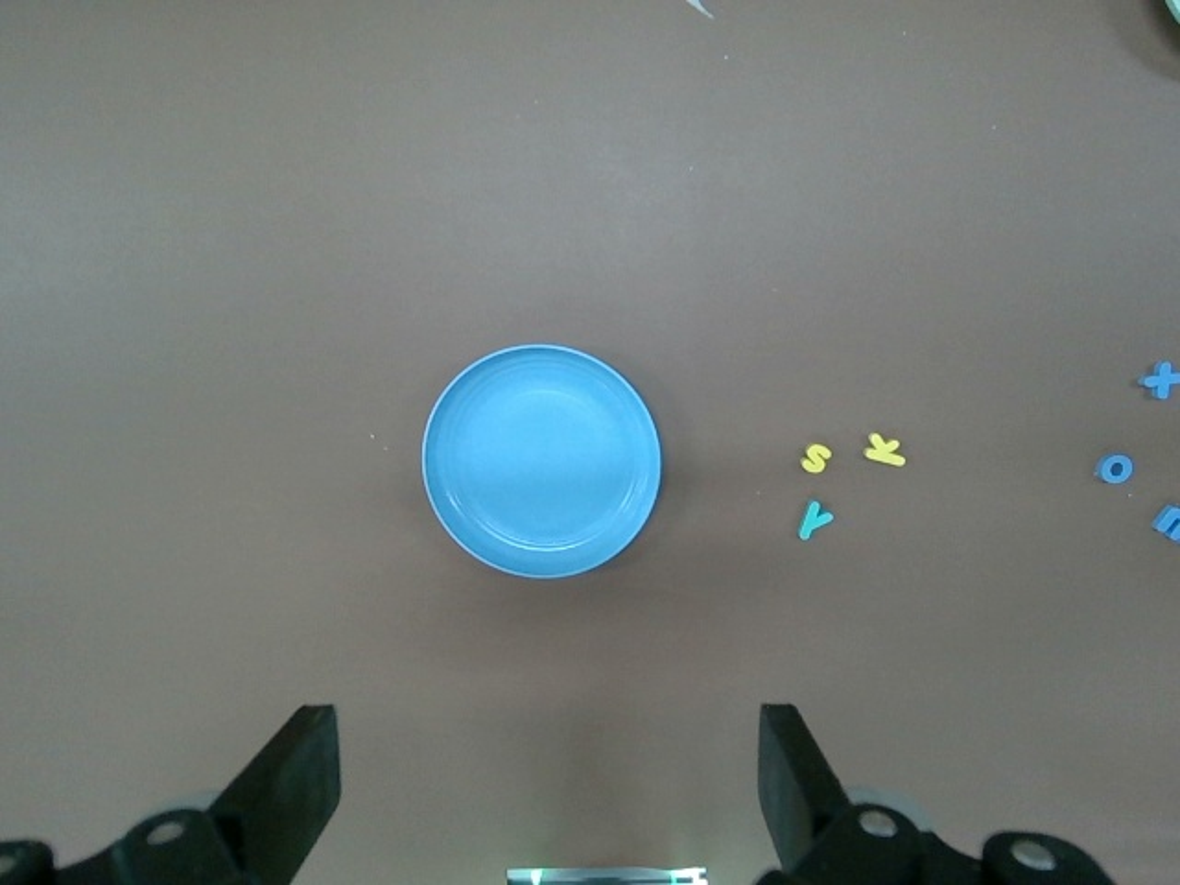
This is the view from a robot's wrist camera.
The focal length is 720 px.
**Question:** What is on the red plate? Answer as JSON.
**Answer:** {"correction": "The plate is blue, not red", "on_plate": "nothing"}

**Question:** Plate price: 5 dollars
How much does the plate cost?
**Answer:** 5 dollars

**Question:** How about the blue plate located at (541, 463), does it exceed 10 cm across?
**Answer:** Yes

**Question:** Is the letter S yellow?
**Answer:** Yes, the letter S is yellow.

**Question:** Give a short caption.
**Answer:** A round plate sits on a plain brownish-grey surface with small colourful letters to its right.

